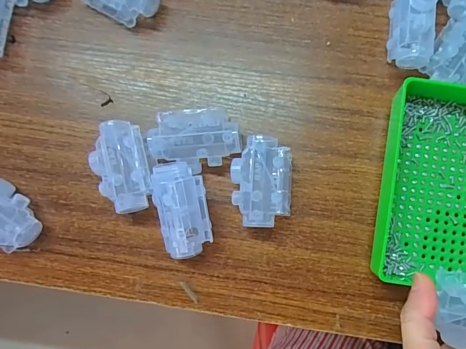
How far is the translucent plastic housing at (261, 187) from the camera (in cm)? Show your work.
Opposite edges: (261, 134), (261, 228)
True size ≈ 7.3 cm
Size in the image = 228 - 134 = 94 px
Focal length ≈ 360 px
Depth = focal length * true size / size in the image = 360 * 7.3 / 94 = 28.0 cm
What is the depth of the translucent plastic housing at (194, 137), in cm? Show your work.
Opposite edges: (146, 141), (241, 141)
True size ≈ 7.5 cm
Size in the image = 241 - 146 = 95 px
Depth = focal length * true size / size in the image = 360 * 7.5 / 95 = 28.4 cm
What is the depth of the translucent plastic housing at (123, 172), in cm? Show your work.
Opposite edges: (108, 120), (130, 213)
True size ≈ 7.4 cm
Size in the image = sqrt((130 - 108)^2 + (213 - 120)^2) = 96 px
Depth = focal length * true size / size in the image = 360 * 7.4 / 96 = 27.8 cm
